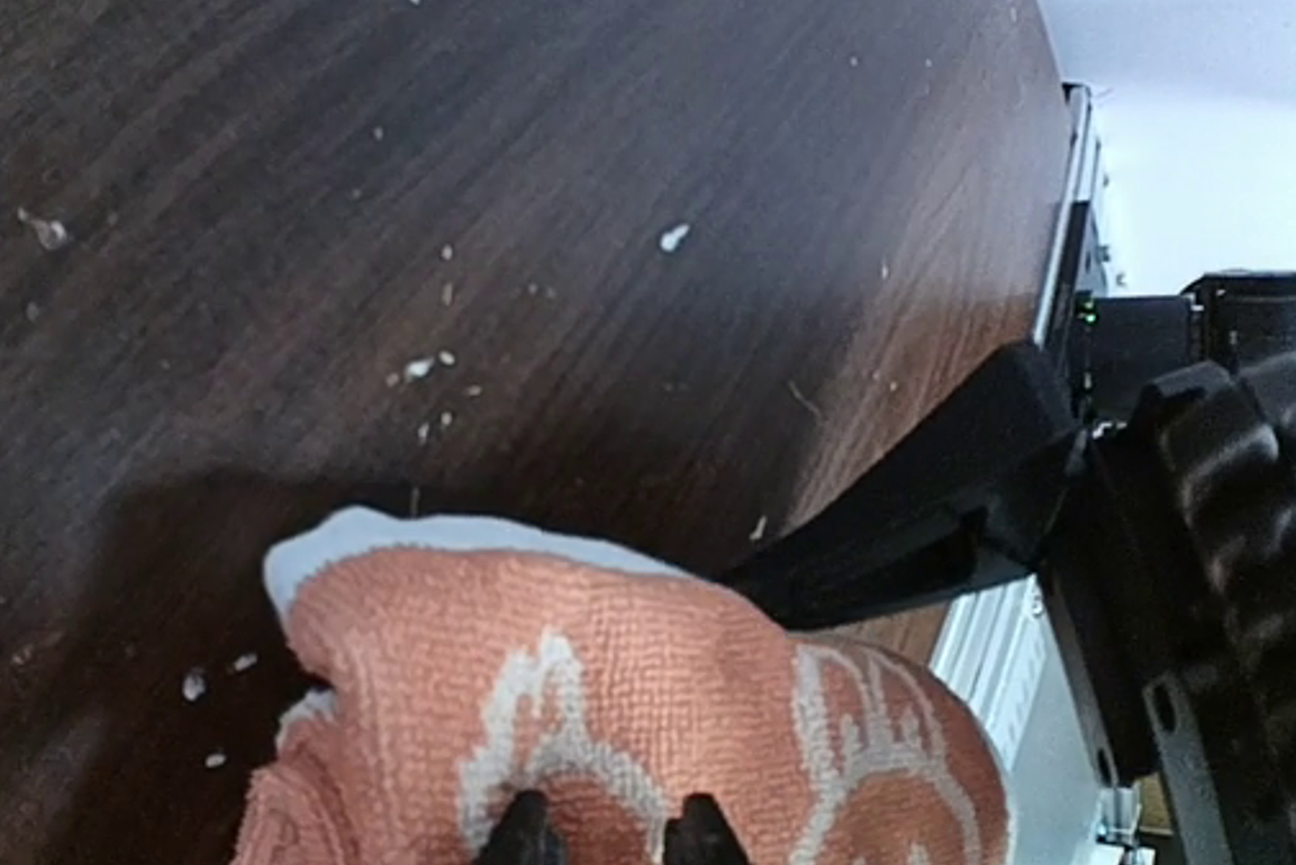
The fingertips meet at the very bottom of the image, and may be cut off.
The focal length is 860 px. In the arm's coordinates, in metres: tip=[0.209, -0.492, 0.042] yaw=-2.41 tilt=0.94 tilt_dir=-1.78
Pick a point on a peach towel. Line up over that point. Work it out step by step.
Peach towel: at (601, 678)
Where the gripper would land: (613, 829)
Offset right in the image ≈ 0.001 m
Offset up in the image ≈ 0.018 m
Image right, in the arm's axes = (cos(yaw), sin(yaw)) = (cos(-2.41), sin(-2.41)) = (-0.744, -0.668)
Image up, in the arm's axes = (-sin(yaw), cos(yaw)) = (0.668, -0.744)
Move = offset right × image right + offset up × image up = 0.001 × (-0.744, -0.668) + 0.018 × (0.668, -0.744) = (0.011, -0.014) m
New position = tip + move = (0.209, -0.492) + (0.011, -0.014) = (0.220, -0.506) m
Distance to move = √(0.011² + (-0.014)²) = 0.018 m
Lined up before moving (within 0.02 m)? 0.018 < 0.02, so yes
